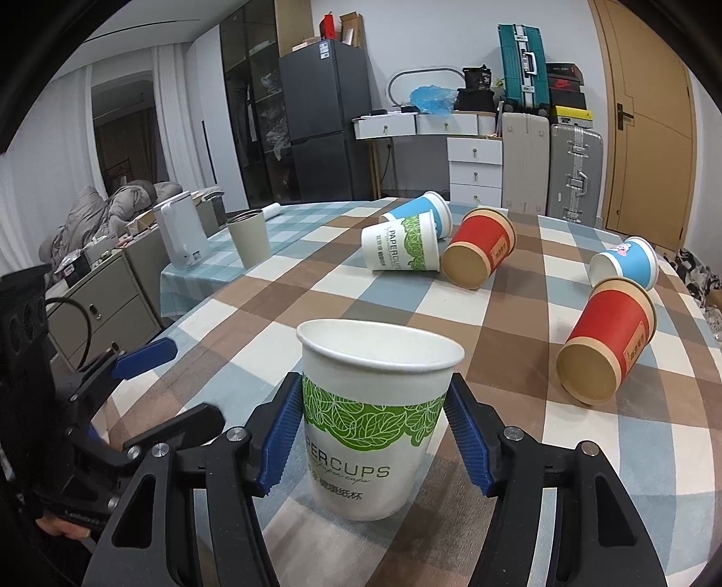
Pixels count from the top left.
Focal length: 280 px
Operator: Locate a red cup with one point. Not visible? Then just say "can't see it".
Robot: x=480, y=252
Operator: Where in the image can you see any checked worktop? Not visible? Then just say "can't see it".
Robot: x=253, y=316
